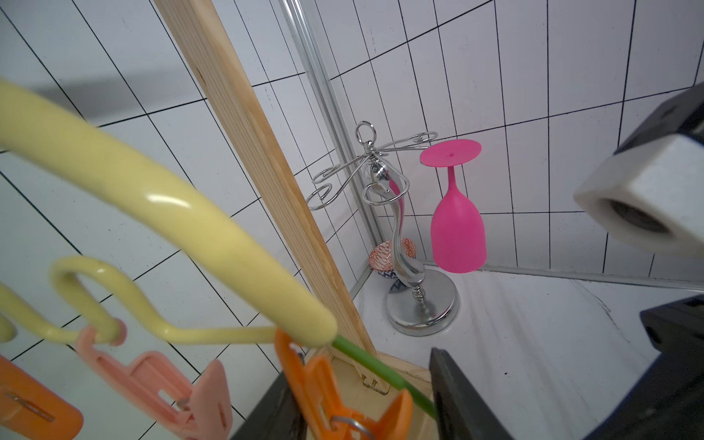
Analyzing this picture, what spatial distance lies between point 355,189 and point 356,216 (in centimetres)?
6.8

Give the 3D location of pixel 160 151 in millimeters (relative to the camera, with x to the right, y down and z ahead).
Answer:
(-269, -85, 326)

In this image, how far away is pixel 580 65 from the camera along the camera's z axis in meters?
0.329

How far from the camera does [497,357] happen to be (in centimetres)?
35.7

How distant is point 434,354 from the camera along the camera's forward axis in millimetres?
92

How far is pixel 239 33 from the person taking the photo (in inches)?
15.99

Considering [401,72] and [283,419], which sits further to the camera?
[401,72]

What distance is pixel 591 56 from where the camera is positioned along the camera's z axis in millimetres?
321

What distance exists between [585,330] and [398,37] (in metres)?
0.509

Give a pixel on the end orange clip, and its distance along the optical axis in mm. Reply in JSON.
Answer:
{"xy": [317, 385], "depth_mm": 73}

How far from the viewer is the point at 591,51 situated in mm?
319

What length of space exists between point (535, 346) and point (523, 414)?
0.092 metres

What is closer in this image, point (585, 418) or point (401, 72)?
point (585, 418)

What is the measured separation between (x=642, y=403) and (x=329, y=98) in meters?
0.572

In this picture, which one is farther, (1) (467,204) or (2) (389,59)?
(2) (389,59)

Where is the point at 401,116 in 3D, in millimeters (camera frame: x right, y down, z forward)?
(76, -194, 492)

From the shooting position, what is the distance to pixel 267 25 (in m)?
0.444

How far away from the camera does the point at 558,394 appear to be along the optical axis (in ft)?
0.985
